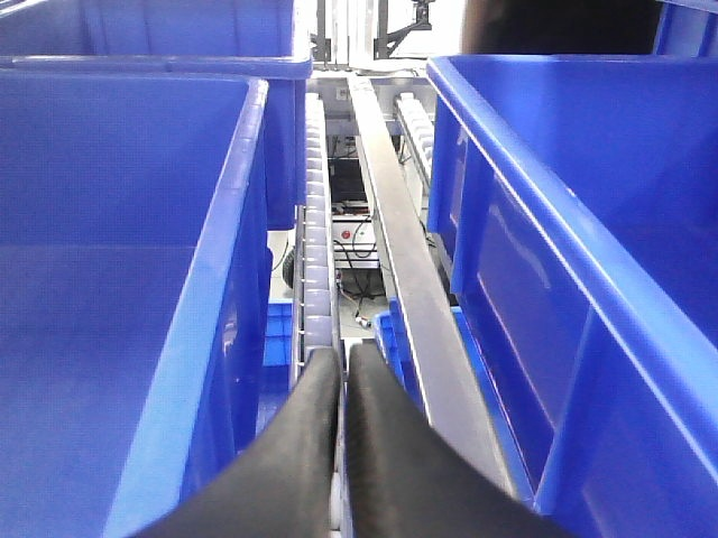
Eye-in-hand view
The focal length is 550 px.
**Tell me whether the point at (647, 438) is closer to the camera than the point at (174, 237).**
yep

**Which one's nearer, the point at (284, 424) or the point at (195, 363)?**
the point at (284, 424)

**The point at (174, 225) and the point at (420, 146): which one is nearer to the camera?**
the point at (174, 225)

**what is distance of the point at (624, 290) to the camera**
192 mm

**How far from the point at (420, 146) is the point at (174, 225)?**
439 mm

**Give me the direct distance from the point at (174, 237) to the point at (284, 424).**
441 mm

